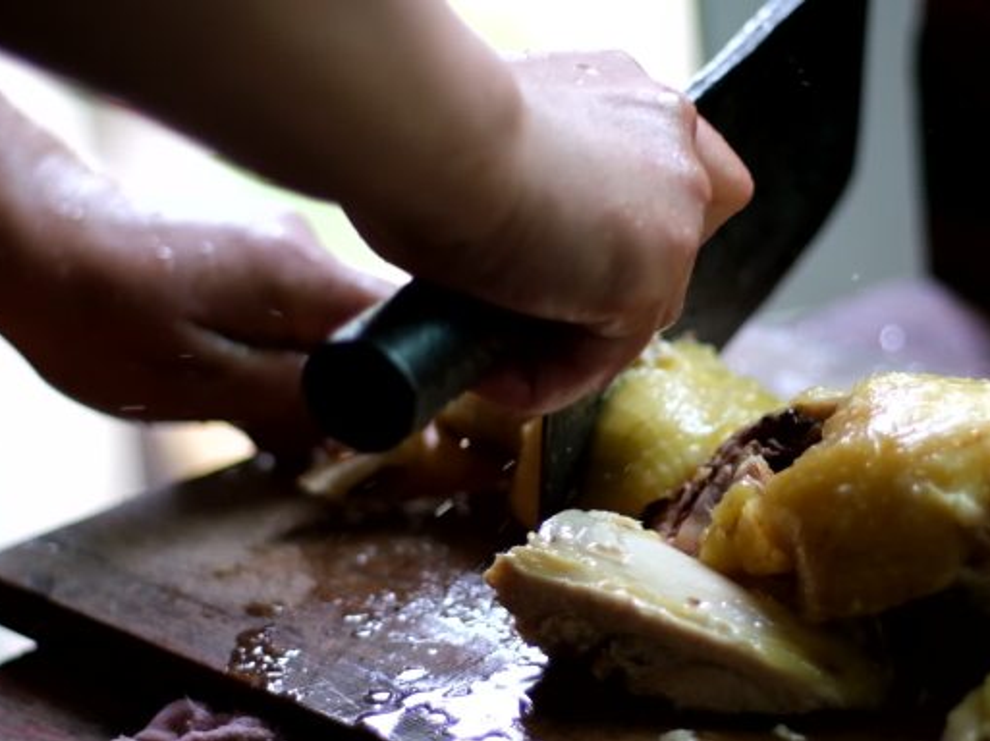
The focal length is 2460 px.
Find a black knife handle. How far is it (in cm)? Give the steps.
Pixel: (406, 363)
Edges: (311, 411), (541, 321)
Size in pixels = sqrt((541 - 311)^2 + (411 - 321)^2) = 247 px
True size ≈ 6.4 cm
Distance from the camera = focal length * true size / size in pixels = 2460 * 6.4 / 247 = 63.7 cm
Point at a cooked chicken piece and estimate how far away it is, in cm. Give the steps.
Pixel: (672, 624)
Edges: (498, 558), (880, 697)
Size in pixels = sqrt((880 - 498)^2 + (697 - 558)^2) = 407 px
True size ≈ 11.4 cm
Distance from the camera = focal length * true size / size in pixels = 2460 * 11.4 / 407 = 68.9 cm
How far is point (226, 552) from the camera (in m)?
0.855
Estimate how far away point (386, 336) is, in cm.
63.5
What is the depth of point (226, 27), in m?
0.586
